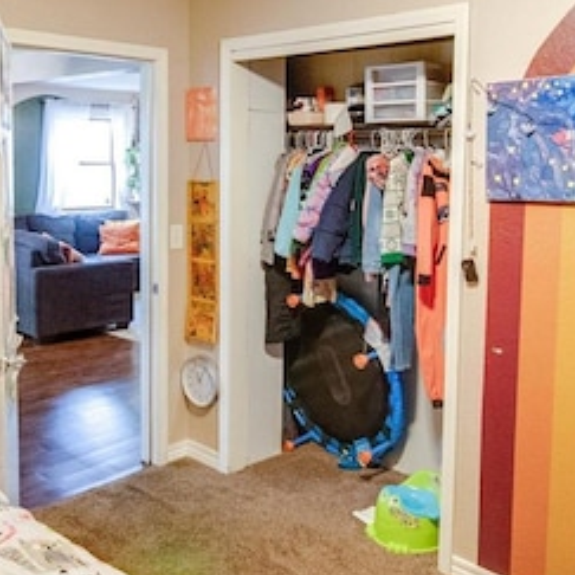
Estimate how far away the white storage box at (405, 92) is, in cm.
325.0
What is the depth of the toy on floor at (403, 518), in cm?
292.4
